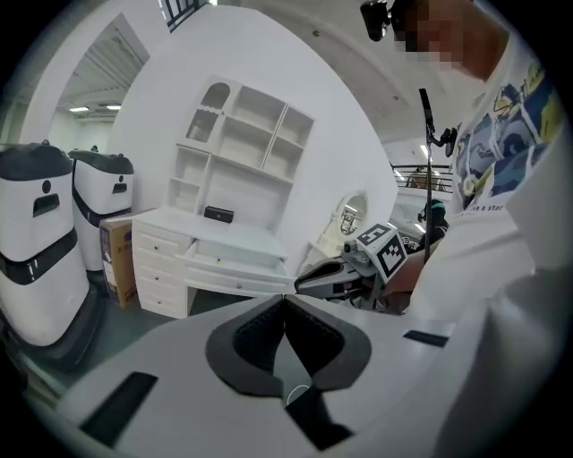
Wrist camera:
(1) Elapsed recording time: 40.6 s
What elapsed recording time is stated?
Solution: The stated elapsed recording time is 40.6 seconds.
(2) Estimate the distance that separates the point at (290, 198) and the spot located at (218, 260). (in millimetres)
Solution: Just about 739 mm.
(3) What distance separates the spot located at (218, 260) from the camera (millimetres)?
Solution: About 731 mm from the camera.
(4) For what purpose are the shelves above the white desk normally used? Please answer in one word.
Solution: Storage
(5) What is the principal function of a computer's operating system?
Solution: An operating system manages the computer's hardware and provides services to the programs that run on it.
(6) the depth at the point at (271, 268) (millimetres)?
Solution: It's about 887 mm away.
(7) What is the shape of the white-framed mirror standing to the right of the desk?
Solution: Oval
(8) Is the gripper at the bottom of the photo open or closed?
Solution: It appears closed.
